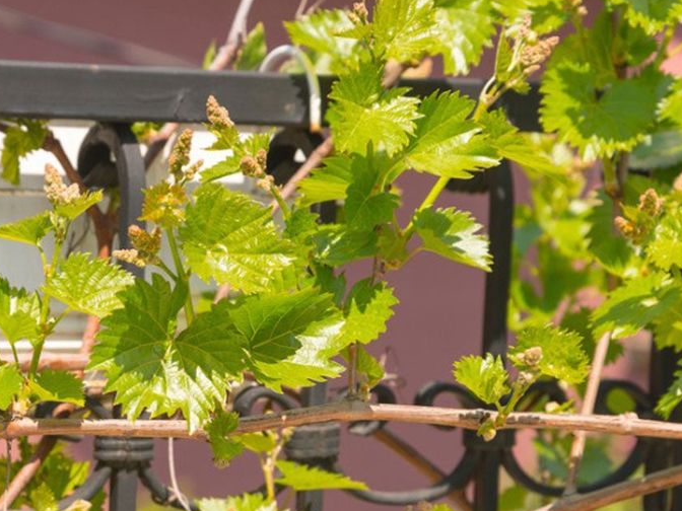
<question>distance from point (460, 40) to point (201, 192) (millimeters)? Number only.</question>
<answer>276</answer>
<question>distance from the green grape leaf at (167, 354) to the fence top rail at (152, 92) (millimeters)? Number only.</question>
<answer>236</answer>
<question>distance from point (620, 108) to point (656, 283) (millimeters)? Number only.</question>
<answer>117</answer>
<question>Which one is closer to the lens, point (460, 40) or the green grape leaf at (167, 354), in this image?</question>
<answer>green grape leaf at (167, 354)</answer>
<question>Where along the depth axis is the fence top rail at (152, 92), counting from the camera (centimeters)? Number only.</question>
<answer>144</answer>
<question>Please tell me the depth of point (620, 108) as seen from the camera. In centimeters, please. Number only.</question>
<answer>148</answer>
